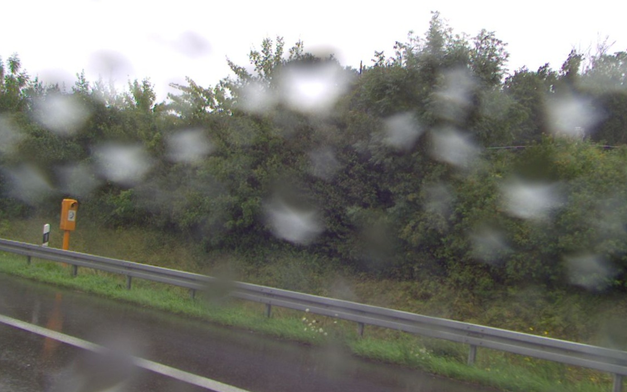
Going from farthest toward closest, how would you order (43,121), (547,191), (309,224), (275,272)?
(43,121) → (309,224) → (275,272) → (547,191)

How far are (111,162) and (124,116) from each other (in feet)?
7.56

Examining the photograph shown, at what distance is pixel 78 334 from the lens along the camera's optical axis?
771 inches

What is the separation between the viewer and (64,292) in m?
12.6

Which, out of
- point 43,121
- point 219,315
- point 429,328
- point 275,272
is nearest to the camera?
point 429,328

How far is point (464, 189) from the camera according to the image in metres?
12.7

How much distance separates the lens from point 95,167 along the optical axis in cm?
1986

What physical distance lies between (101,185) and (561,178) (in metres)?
15.5

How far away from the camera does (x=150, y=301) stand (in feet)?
37.3

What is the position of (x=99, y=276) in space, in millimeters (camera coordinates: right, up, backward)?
(-5973, -2164, -15270)

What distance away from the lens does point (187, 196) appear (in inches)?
586

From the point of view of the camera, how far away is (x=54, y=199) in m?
22.3

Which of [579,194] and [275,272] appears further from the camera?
[275,272]

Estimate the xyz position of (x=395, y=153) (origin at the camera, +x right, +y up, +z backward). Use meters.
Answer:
(2.02, 1.00, -13.62)

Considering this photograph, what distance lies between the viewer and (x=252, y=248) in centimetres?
1593

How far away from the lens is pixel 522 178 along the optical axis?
1220 cm

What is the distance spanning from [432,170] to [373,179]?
2.26 m

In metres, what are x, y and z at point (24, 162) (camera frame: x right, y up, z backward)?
(-11.45, 1.24, -22.19)

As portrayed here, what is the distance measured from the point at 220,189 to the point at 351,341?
28.0 ft

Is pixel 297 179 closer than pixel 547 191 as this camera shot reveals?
No

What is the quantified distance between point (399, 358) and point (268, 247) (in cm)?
783

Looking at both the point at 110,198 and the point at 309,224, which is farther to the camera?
the point at 110,198

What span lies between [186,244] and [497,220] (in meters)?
9.79
